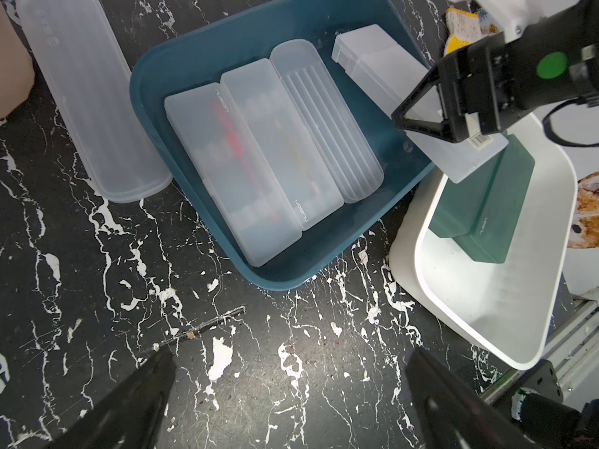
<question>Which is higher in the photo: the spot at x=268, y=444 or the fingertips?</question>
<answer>the fingertips</answer>
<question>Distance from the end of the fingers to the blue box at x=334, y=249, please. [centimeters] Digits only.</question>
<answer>16.3</answer>
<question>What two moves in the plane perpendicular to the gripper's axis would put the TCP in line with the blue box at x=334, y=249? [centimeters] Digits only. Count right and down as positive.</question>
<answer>4.1, 5.1</answer>
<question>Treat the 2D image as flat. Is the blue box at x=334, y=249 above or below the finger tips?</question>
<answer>above</answer>
